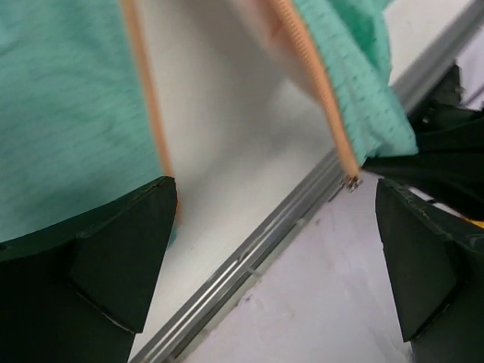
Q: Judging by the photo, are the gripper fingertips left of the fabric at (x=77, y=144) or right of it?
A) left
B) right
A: B
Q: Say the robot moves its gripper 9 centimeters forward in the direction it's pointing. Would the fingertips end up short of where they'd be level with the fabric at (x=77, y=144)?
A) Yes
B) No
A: B
